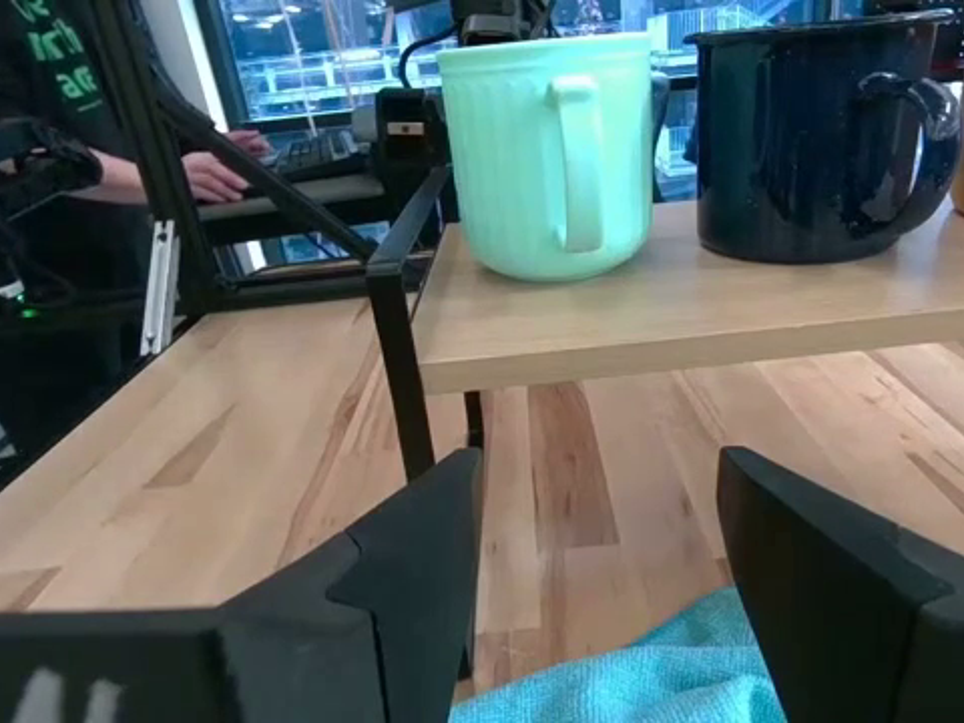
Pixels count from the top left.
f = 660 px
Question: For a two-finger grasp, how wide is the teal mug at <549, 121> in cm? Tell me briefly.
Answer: Something like 7.9 cm.

